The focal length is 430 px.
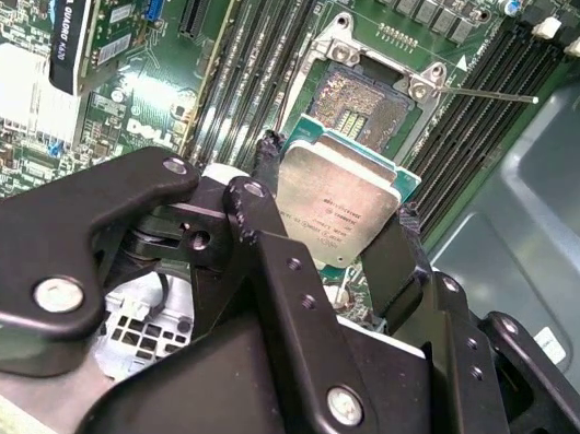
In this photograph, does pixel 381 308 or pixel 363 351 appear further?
pixel 381 308

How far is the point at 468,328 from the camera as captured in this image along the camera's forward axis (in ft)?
0.328

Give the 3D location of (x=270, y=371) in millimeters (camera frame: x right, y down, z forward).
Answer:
(-3, 26, 72)

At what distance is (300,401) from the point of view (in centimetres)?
6.2

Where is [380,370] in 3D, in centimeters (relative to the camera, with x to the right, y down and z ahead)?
(1.7, 2.9, 8.2)

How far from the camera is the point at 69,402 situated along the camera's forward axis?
61mm

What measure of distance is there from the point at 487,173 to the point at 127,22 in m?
0.209

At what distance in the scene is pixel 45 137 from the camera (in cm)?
24.6

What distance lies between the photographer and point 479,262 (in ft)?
0.791

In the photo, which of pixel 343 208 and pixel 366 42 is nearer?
pixel 343 208

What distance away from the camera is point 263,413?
0.065m

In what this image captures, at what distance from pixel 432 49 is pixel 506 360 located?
0.550ft

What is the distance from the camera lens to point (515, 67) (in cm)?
22.4

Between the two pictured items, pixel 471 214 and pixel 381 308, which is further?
pixel 471 214

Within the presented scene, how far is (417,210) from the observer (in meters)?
0.270

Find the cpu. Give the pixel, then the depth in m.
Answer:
(341, 207), 0.146 m

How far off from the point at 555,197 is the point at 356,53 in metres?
0.123

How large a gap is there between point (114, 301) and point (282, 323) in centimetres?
30.0
